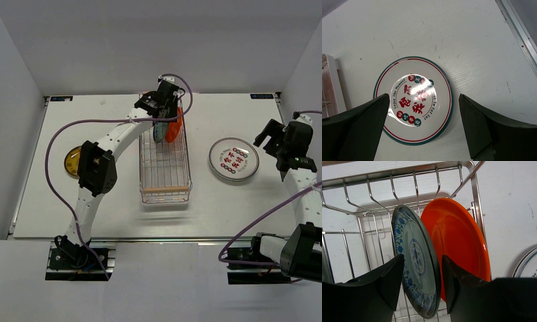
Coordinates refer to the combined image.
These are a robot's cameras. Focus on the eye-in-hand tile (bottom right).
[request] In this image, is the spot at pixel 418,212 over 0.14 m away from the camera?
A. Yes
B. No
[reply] A
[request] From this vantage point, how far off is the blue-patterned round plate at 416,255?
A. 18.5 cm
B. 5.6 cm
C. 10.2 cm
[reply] A
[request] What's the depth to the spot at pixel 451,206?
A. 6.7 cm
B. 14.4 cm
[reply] B
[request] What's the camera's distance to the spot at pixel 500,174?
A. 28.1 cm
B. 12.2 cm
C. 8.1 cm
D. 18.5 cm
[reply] A
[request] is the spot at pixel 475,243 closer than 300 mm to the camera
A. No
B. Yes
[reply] B
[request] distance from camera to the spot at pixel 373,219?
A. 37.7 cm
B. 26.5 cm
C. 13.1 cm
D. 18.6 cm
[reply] B
